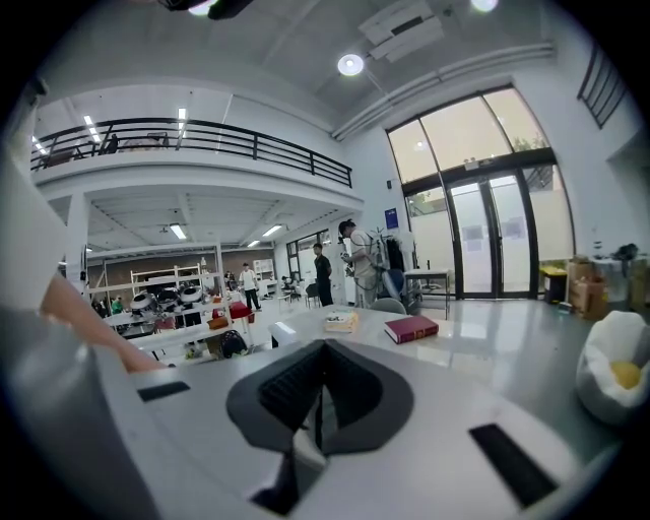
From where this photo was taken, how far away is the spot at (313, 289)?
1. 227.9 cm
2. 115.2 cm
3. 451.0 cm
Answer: 3. 451.0 cm
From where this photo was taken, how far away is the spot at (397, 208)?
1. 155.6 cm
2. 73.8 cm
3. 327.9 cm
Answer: 3. 327.9 cm
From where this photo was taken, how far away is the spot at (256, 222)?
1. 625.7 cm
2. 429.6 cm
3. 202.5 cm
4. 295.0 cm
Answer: 2. 429.6 cm
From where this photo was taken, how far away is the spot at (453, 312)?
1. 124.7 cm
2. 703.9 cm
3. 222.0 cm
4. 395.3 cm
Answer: 3. 222.0 cm
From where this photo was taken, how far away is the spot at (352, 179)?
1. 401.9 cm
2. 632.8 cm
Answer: 1. 401.9 cm
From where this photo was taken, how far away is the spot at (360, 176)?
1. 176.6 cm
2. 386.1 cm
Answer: 2. 386.1 cm
